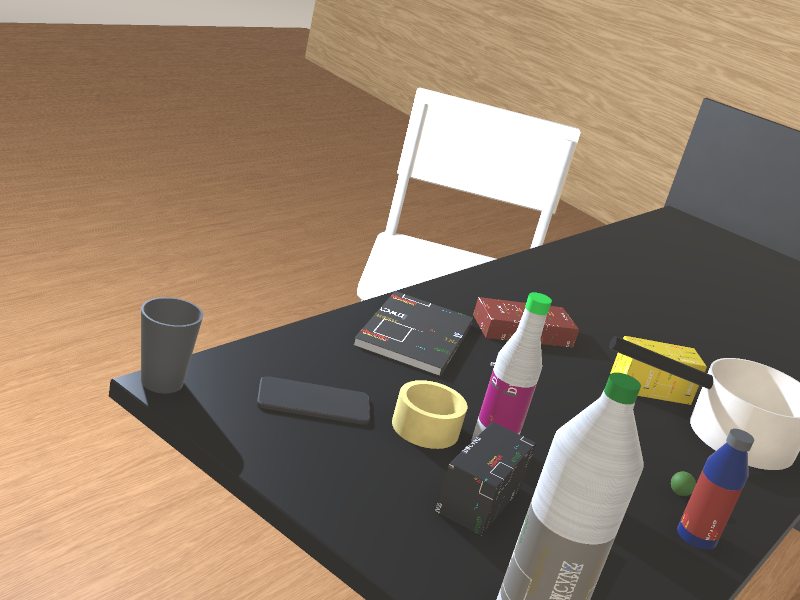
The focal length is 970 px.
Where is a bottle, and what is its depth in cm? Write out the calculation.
Position in the image: (516, 371)
Opposite edges: (500, 424), (541, 294)
Apparent span = √((541 − 500)² + (424 − 294)²) = 136 px
True span ≈ 18.4 cm
Distance = focal length × true span ÷ apparent span = 970 × 18.4 ÷ 136 = 131.2 cm
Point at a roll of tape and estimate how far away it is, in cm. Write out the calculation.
Position in the image: (426, 423)
Opposite edges: (396, 406), (462, 423)
Apparent span = √((462 − 396)² + (423 − 406)²) = 68 px
True span ≈ 9.1 cm
Distance = focal length × true span ÷ apparent span = 970 × 9.1 ÷ 68 = 129.8 cm
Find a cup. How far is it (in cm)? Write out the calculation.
Position in the image: (167, 342)
Opposite edges: (172, 298), (172, 392)
Apparent span = 392 − 298 = 94 px
True span ≈ 12.3 cm
Distance = focal length × true span ÷ apparent span = 970 × 12.3 ÷ 94 = 126.9 cm
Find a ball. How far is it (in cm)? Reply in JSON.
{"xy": [683, 483], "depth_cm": 131.2}
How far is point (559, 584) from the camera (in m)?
0.944
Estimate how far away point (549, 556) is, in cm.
93.7
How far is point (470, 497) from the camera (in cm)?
114.1
